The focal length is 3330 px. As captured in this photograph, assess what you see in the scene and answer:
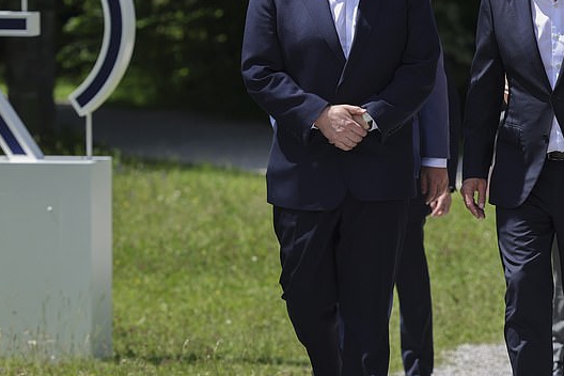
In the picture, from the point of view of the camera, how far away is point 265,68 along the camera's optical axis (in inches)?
467

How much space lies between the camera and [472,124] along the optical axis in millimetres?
12078

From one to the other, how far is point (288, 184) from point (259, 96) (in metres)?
0.33

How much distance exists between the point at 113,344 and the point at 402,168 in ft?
24.3

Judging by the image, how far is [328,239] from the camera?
11.9 meters

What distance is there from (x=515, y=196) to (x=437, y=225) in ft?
56.1

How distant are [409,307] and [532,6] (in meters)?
4.58

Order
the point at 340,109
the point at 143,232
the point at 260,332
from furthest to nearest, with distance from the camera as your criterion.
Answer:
the point at 143,232
the point at 260,332
the point at 340,109

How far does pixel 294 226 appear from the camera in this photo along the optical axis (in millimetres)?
11895

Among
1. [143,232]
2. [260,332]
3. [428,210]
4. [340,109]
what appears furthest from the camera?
[143,232]

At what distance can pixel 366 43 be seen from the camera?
11.8 meters

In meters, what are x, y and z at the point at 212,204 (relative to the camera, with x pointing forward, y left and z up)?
(30.59, 0.64, -0.15)

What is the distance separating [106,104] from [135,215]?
87.8ft

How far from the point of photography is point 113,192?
3204 cm

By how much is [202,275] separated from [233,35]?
2819 centimetres

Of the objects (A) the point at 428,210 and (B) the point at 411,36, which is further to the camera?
(A) the point at 428,210

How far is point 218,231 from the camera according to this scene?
2775 centimetres

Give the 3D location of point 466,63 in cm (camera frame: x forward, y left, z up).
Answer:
(4525, -251, 169)

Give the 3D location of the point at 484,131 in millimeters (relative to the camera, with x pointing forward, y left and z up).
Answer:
(12101, -737, 204)

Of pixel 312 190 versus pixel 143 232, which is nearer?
pixel 312 190

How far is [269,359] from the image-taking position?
18375mm

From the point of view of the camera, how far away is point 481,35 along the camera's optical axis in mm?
12059
